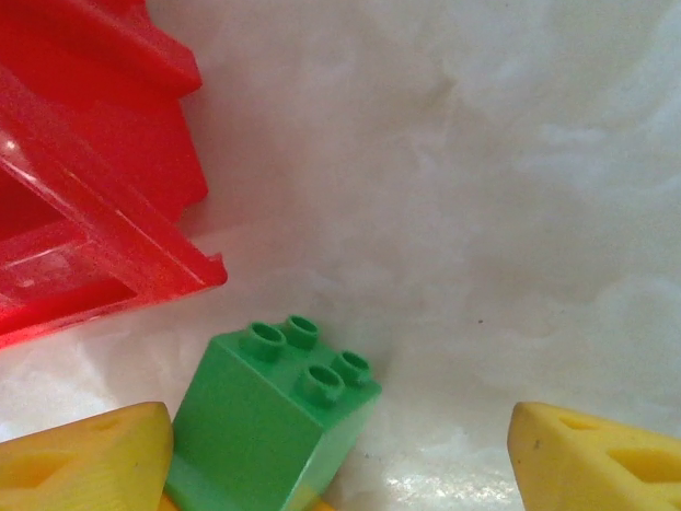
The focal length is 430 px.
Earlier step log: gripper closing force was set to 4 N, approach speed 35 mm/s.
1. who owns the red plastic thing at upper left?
I can't tell who owns it from a photo.
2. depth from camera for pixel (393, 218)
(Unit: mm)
110 millimetres, roughly.
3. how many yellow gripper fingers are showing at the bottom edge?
Two yellow fingers are showing, one on each side.
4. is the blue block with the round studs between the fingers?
The studded block is green, not blue.
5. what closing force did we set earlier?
4 N
